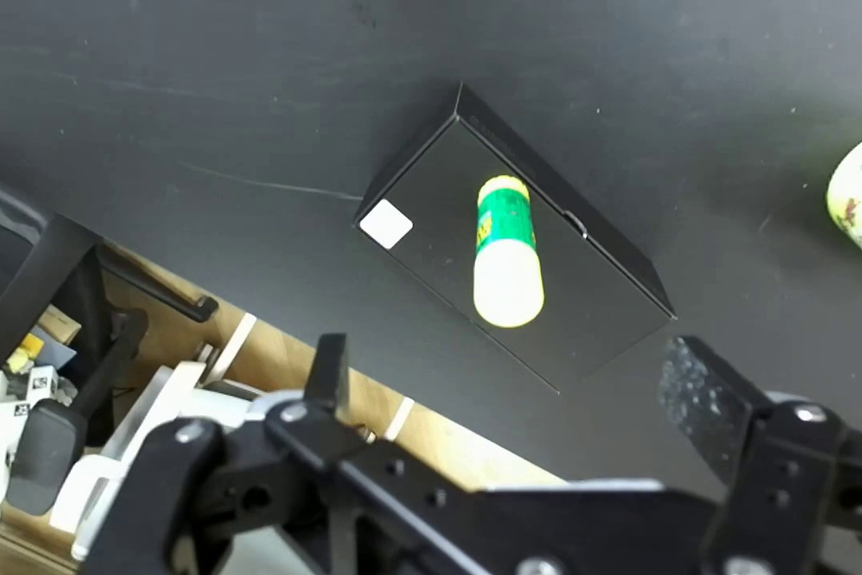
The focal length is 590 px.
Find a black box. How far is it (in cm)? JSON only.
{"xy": [592, 307], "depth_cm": 38.6}
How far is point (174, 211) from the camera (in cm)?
48.4
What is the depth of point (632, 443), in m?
0.55
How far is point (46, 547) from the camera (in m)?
1.67
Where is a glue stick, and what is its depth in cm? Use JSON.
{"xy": [506, 248], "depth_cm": 27.1}
